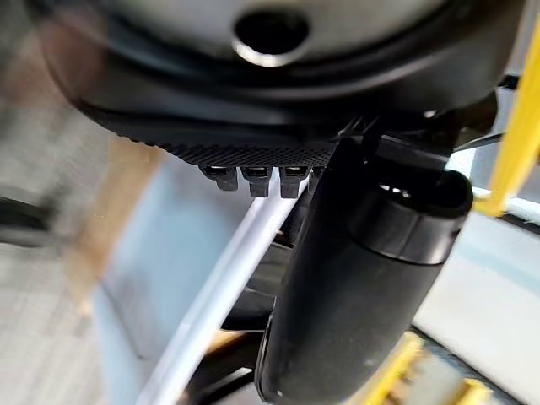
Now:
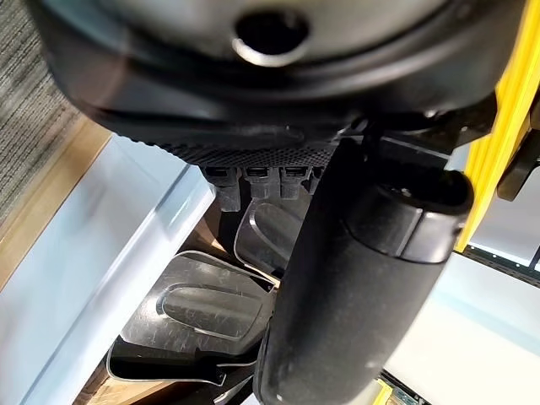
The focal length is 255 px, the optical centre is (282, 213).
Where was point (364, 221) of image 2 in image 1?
on the gripper
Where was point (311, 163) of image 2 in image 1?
on the gripper
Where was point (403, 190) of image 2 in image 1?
on the gripper
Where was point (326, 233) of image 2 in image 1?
on the gripper
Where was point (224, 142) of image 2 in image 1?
on the gripper
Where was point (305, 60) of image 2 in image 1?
on the gripper
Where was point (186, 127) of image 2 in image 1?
on the gripper
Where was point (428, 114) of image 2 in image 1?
on the gripper
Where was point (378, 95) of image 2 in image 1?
on the gripper
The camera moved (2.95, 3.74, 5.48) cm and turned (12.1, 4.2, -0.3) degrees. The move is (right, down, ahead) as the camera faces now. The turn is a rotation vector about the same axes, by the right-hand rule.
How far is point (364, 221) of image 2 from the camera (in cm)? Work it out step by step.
Match in image 1: it moves with the camera, so can't triangulate
Depth ≈ 6.2 cm
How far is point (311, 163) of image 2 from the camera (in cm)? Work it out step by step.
Match in image 1: it moves with the camera, so can't triangulate
Depth ≈ 8.7 cm
